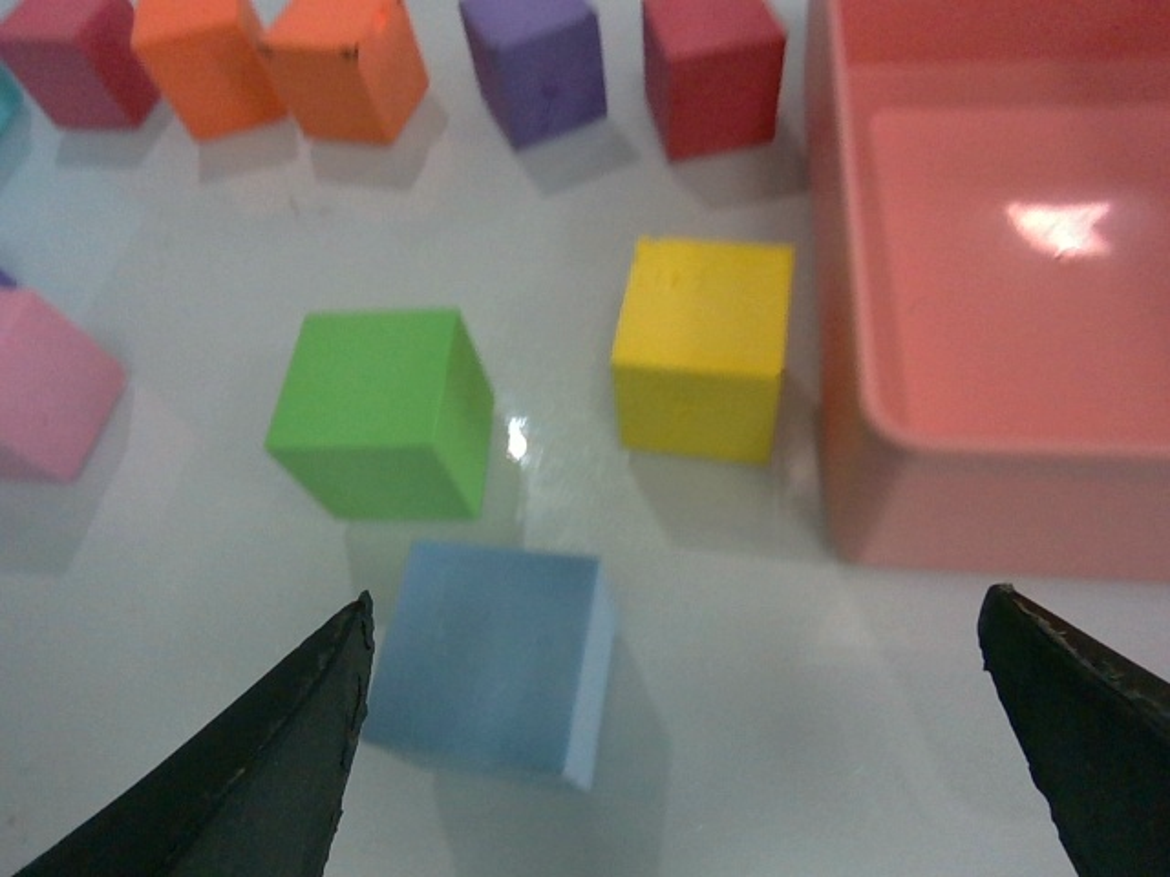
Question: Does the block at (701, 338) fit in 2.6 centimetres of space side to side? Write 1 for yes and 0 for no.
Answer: 0

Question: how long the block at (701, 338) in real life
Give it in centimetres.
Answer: 8.4 centimetres.

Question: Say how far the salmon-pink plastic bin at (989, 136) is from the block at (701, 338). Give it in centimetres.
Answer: 24.7 centimetres.

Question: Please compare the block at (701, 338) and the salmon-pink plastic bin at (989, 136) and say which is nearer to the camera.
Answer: The block.

